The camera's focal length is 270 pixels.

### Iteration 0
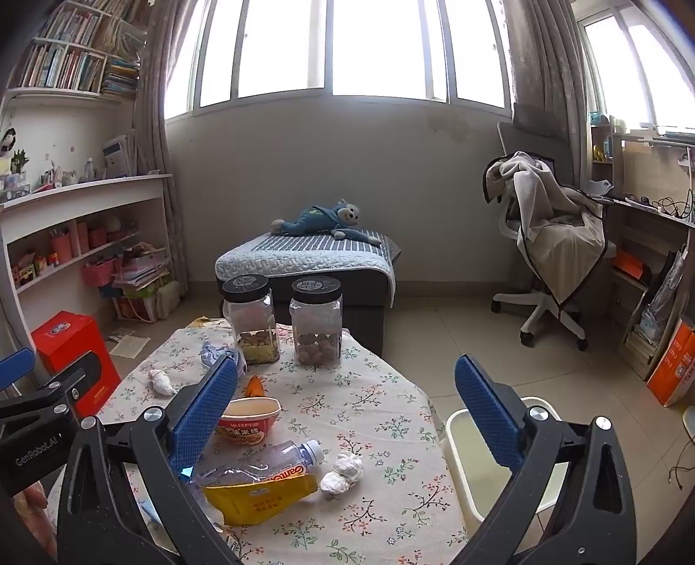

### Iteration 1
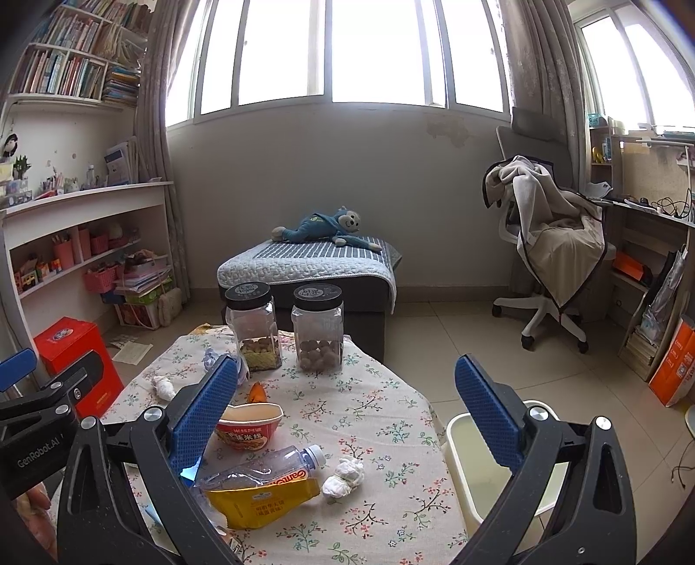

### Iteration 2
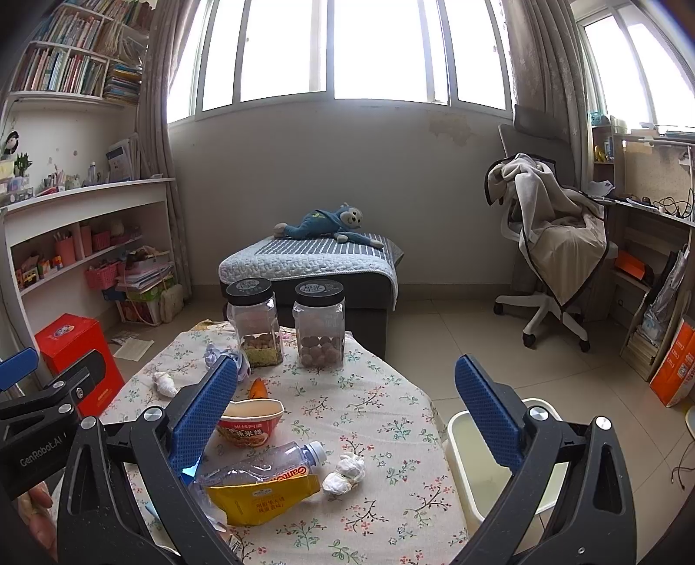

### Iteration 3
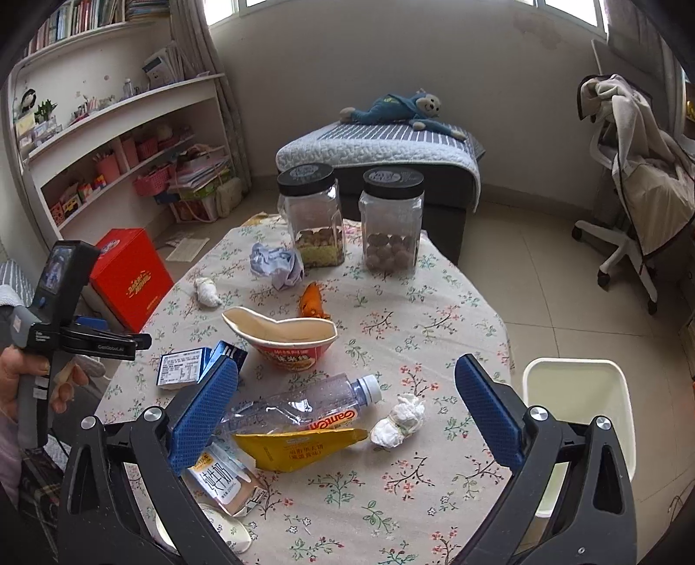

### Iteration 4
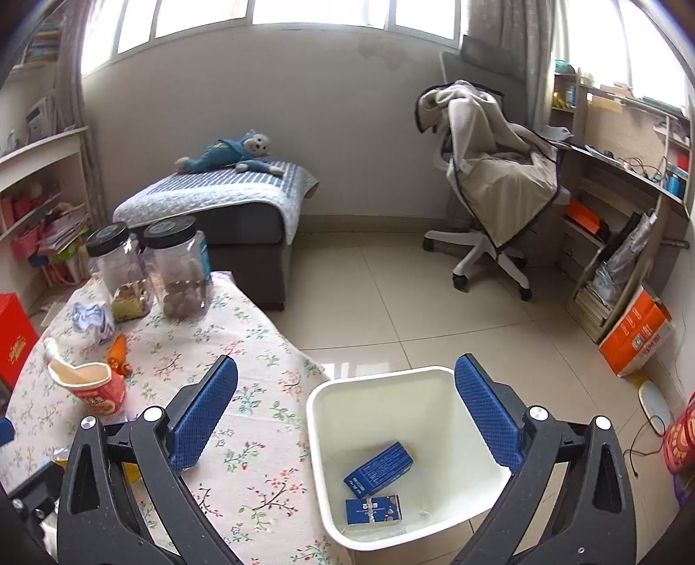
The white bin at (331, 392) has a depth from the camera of 32.8 centimeters.
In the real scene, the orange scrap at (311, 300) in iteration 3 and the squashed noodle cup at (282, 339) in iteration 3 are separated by 11.6 centimeters, point to point.
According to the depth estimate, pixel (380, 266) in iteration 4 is 110.3 centimeters from the camera.
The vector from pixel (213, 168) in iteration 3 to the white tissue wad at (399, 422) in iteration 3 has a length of 132.2 centimeters.
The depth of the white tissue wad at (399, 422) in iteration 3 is 24.4 centimeters.
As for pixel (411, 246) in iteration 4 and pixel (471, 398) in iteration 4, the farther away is pixel (411, 246) in iteration 4.
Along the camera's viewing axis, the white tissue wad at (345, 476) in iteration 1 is 26.8 centimeters out.
